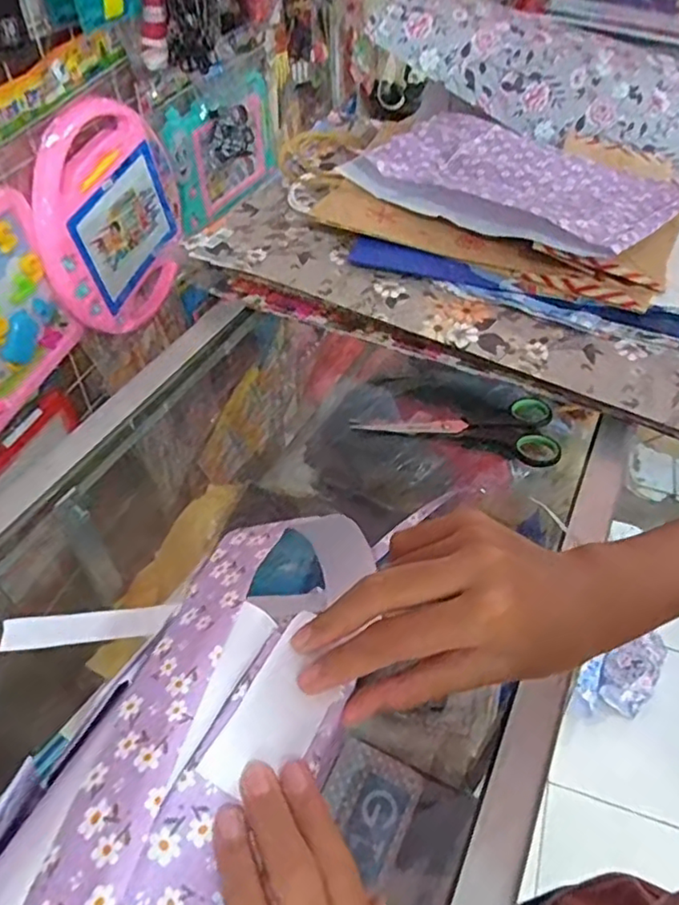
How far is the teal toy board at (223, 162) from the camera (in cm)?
102.3
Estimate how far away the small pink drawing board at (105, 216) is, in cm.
81.7
